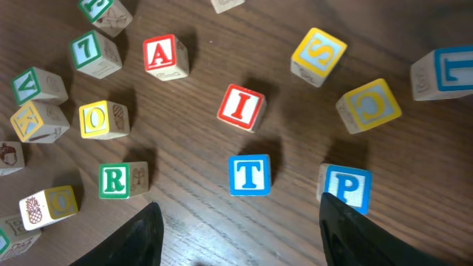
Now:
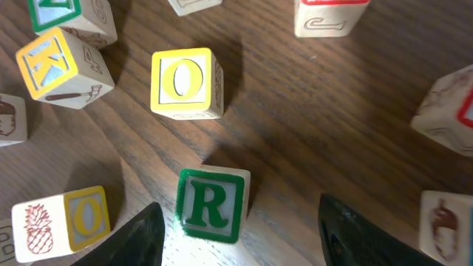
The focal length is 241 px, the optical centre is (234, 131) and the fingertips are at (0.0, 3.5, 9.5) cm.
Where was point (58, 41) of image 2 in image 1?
[31, 108]
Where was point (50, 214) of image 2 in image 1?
[38, 201]
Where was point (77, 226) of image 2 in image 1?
[55, 207]
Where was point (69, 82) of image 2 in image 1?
[40, 129]
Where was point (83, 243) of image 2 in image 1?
[59, 215]
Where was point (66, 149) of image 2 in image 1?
[48, 168]
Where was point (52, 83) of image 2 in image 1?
[31, 131]
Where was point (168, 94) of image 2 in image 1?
[88, 127]
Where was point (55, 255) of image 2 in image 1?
[44, 223]
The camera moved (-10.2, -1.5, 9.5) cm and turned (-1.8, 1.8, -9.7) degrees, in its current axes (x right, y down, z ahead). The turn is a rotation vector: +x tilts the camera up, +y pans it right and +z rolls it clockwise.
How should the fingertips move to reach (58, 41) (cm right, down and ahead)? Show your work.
Match in image 1: (31, 108)
Lens distortion: small, but the parallax is too slight for a reliable depth
Estimated depth ≈ 12.4 cm
Right of the camera ≈ -9.2 cm
Down from the camera ≈ -4.7 cm
From the fingertips = (right, down, depth) − fingertips = (-9.2, -4.7, 12.4) − (0.0, 3.5, 9.5) = (-9.2, -8.2, 2.9) cm
Would the fingertips close on that exact spot? no
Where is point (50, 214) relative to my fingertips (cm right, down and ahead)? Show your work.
Match in image 1: (38, 201)
Lens distortion: small
Without the rotation = (38, 201) rotated by (1.8, -1.8, 9.7) degrees = (18, 159)
Disparity in y = 159 − 214 = -55 px
Pixels from centre = 159 − 131 = 28 px
Depth = (focal length × move down − pixels from centre × move ahead) ÷ disparity = (241 × (-1.5) − 28 × 9.5) ÷ (-55) = (-361.5 − 266) ÷ (-55) = -627.5 ÷ (-55) = 11.4 cm
Right of the camera = (x − centre x) × depth ÷ focal length = (50 − 234) × 11.4 ÷ 241 = -8.7 cm
Down from the camera = (y − centre y) × depth ÷ focal length = (214 − 131) × 11.4 ÷ 241 = 3.9 cm
From the fingertips = (right, down, depth) − fingertips = (-8.7, 3.9, 11.4) − (0.0, 3.5, 9.5) = (-8.7, 0.4, 1.9) cm
Would the fingertips close on that exact spot? no
